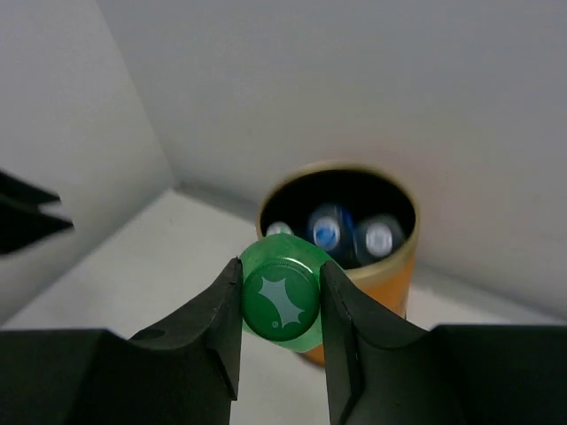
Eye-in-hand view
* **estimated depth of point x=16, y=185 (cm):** 46.9
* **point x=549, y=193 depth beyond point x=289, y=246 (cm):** 35.4
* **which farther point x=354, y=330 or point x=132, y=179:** point x=132, y=179
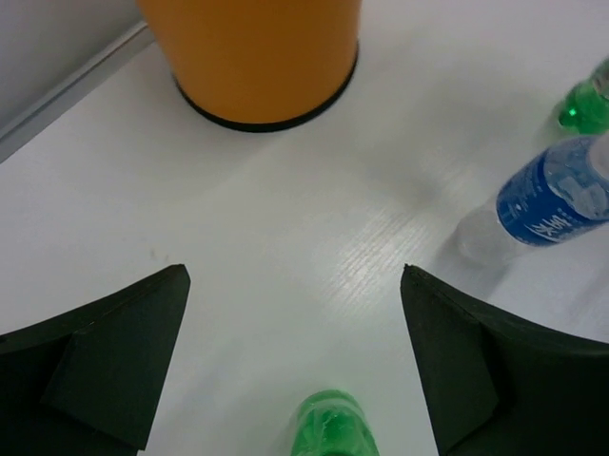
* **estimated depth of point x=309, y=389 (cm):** 35.7
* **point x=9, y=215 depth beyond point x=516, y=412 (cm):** 34.9
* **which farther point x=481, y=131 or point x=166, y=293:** point x=481, y=131
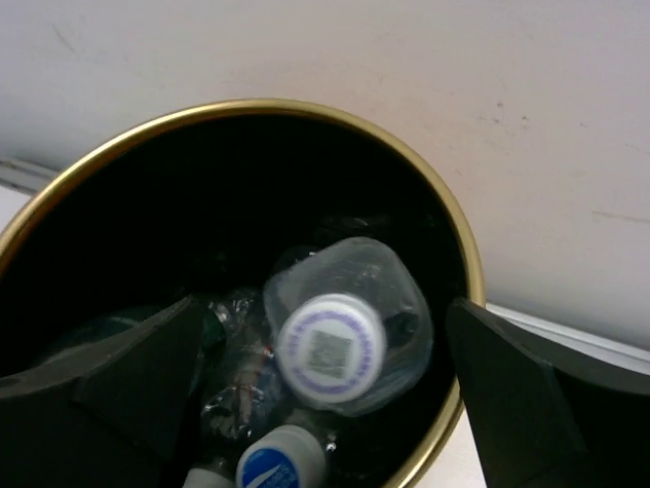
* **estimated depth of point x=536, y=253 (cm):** 37.6
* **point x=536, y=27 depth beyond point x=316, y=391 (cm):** 9.5
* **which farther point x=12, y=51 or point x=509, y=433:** point x=12, y=51
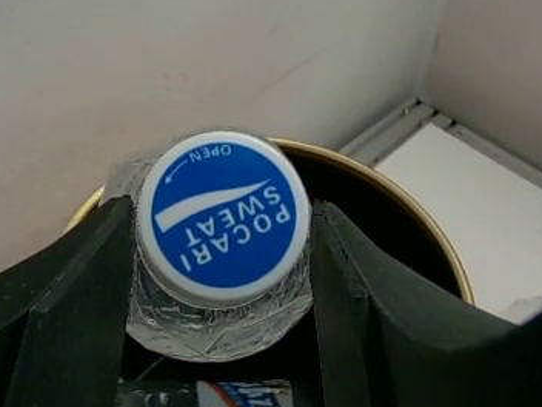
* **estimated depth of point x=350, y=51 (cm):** 68.9
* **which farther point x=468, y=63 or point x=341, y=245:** point x=468, y=63
